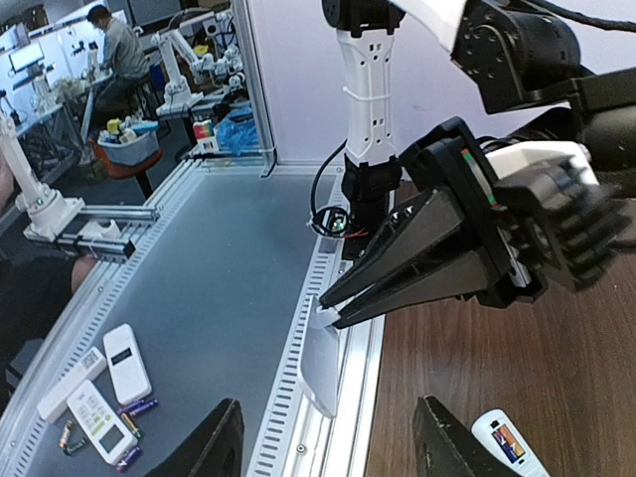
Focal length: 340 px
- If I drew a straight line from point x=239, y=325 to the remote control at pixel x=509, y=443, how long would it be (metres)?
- 0.388 m
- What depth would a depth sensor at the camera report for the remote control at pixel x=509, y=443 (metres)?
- 0.283 m
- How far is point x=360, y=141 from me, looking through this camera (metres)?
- 0.456 m
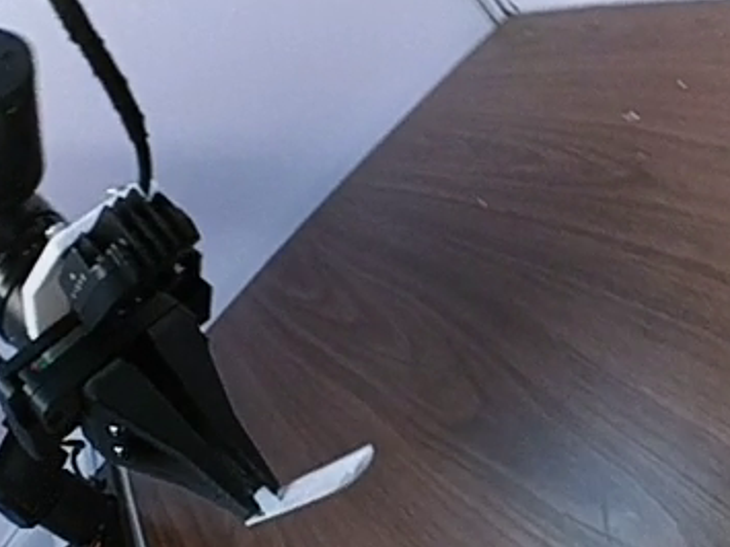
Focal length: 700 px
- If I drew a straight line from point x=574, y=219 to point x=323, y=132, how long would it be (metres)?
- 0.443 m
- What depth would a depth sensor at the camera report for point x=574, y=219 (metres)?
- 0.469 m
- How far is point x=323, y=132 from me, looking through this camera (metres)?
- 0.844 m
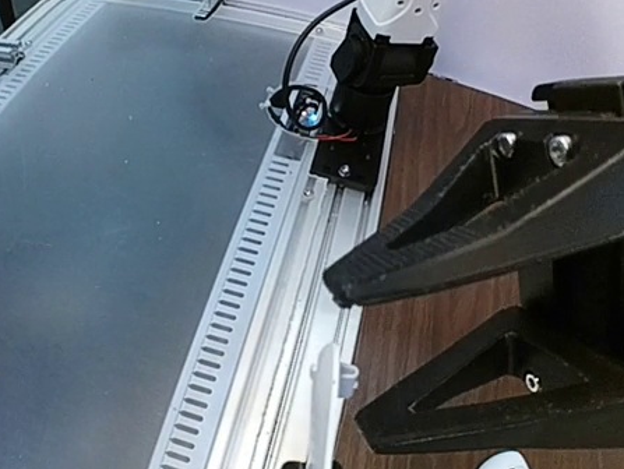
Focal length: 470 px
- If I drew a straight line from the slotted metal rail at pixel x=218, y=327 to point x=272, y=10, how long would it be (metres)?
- 0.491 m
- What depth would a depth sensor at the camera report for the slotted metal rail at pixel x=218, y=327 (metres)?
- 0.377 m
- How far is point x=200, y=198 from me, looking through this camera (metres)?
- 0.445 m
